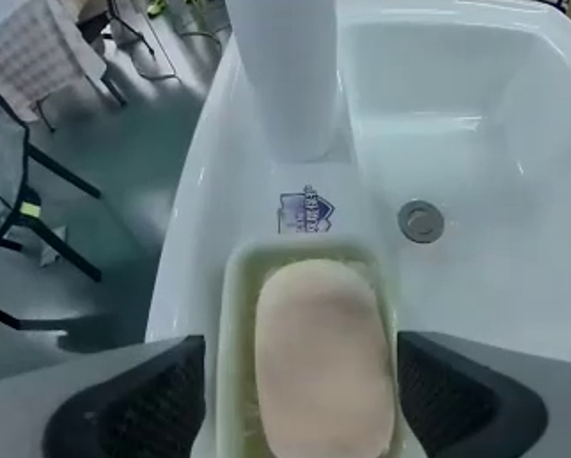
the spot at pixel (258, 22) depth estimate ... 10 centimetres
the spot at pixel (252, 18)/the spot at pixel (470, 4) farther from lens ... the spot at pixel (470, 4)
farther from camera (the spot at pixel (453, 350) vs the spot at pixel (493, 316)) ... the spot at pixel (493, 316)
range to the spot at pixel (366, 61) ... 30 centimetres
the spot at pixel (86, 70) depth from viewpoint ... 85 centimetres
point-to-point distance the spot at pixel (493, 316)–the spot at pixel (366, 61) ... 35 centimetres
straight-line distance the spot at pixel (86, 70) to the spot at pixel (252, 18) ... 123 centimetres
